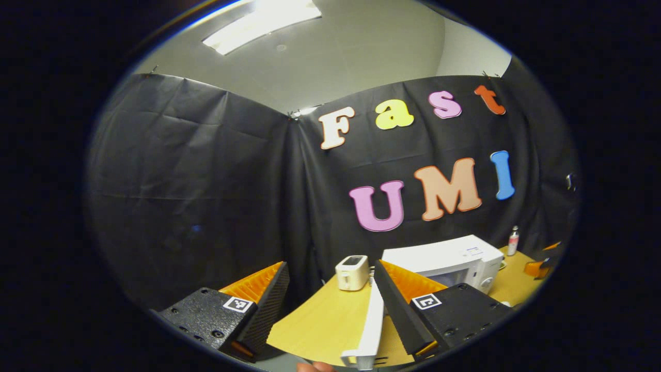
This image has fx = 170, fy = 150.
**Question:** Say the depth of the surface at <320, 72>. Give it in cm.
**Answer:** ~136.9 centimetres

**Question:** Of the surface at <319, 209> and the surface at <383, 210>, which sits deeper in the scene?
**Answer:** The surface at <319, 209>

**Question:** Measure the surface at <344, 72> to the surface at <248, 163>, straight line. Give it in cm.
**Answer:** ~147.5 centimetres

**Question:** I'm trying to figure out if the surface at <344, 72> or the surface at <410, 145> is closer to the camera. Which?
**Answer:** The surface at <410, 145>

**Question:** What's the camera's distance to the surface at <248, 163>, in cm?
**Answer:** ~75.2 centimetres

